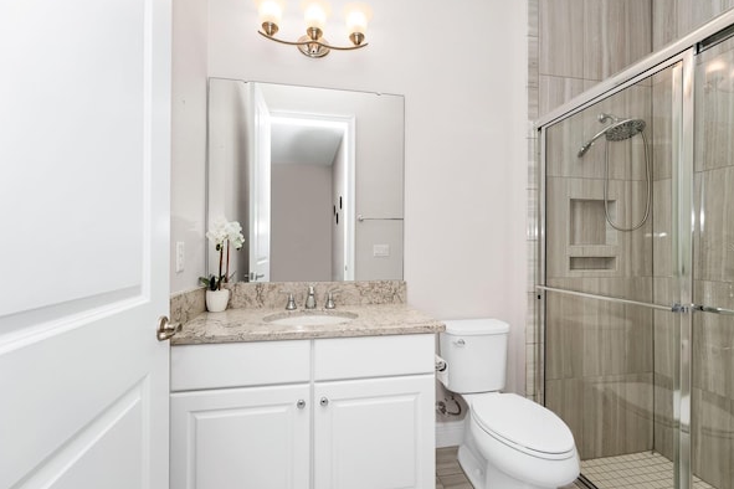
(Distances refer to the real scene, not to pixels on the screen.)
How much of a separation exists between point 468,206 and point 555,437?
1.16 m

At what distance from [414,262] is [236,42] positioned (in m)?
1.38

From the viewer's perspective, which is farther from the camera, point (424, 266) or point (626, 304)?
point (424, 266)

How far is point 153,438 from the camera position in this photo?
0.93 metres

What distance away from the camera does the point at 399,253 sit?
2003mm

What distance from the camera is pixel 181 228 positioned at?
1508 mm

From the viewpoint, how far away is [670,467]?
1.38 metres

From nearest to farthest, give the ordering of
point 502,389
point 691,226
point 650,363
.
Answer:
point 691,226, point 650,363, point 502,389

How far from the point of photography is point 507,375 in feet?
6.89

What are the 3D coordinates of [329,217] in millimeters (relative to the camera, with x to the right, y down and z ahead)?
(-188, -135, 1965)

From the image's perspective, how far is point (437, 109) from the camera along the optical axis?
206 centimetres

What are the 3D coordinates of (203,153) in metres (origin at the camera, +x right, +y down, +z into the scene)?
(-0.75, -0.41, 1.78)

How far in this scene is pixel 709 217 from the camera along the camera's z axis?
51.9 inches

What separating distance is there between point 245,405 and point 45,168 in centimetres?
102

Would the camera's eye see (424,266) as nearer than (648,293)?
No

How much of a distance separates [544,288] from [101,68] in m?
1.98

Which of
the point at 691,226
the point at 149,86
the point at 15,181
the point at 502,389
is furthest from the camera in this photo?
the point at 502,389

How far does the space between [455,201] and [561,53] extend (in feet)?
3.24

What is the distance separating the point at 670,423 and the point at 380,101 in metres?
1.85

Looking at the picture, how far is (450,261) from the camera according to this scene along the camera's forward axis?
2070mm

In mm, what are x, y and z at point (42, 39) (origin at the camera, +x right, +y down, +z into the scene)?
(-460, -292, 560)

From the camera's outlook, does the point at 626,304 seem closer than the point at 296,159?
Yes

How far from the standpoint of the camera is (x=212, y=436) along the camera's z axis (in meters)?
1.31
